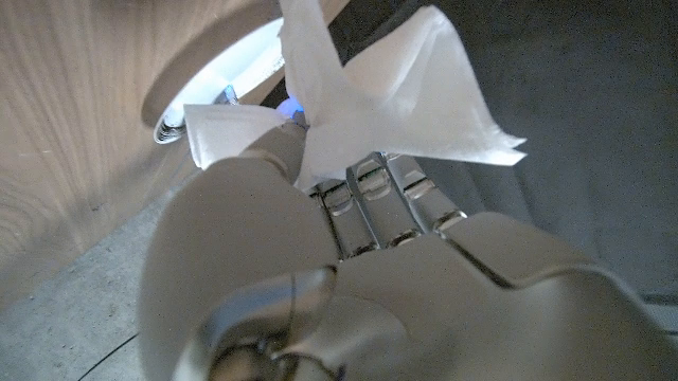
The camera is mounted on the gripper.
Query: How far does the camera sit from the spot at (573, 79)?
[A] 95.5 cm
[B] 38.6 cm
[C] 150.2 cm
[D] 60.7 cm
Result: [B] 38.6 cm
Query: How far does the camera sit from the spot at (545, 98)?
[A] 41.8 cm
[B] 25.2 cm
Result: [A] 41.8 cm
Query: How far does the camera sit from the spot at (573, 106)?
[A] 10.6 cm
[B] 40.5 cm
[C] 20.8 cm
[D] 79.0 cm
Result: [B] 40.5 cm
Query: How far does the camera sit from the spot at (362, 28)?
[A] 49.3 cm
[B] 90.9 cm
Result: [A] 49.3 cm
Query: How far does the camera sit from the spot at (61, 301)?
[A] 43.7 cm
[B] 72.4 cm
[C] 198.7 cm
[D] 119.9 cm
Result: [B] 72.4 cm
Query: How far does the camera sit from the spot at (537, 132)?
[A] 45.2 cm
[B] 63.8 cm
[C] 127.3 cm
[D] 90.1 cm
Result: [A] 45.2 cm
